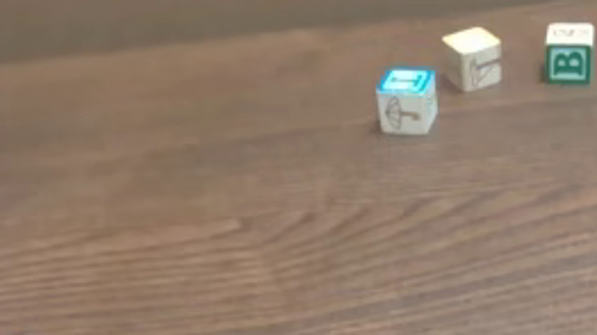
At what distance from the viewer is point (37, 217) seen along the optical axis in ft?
1.505

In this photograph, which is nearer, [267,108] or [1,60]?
[267,108]

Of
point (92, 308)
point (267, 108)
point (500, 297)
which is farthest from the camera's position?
point (267, 108)

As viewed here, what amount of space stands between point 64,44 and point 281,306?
443 millimetres

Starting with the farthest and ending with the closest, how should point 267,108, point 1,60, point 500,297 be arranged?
point 1,60, point 267,108, point 500,297

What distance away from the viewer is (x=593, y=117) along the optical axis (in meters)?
0.437

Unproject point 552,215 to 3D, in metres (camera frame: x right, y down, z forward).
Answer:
(0.131, 0.025, 0.369)

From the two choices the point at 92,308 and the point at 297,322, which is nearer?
the point at 297,322

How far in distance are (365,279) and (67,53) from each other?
45.5 centimetres

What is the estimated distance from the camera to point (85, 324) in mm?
372

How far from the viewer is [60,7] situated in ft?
2.245

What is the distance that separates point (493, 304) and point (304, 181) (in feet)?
0.486

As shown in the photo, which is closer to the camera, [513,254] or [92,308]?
[513,254]

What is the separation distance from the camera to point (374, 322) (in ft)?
1.094

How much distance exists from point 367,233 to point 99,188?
0.179 metres

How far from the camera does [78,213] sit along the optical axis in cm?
45.3

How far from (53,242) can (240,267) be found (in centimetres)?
11.6

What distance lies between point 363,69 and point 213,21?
0.592 ft

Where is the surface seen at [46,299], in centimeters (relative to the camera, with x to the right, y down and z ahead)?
(-12.2, 6.5, 39.2)

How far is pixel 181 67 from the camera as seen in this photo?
1.985 ft

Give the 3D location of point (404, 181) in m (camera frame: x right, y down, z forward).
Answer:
(0.061, 0.008, 0.419)

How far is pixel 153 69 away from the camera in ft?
1.999

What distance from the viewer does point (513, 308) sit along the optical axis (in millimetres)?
322
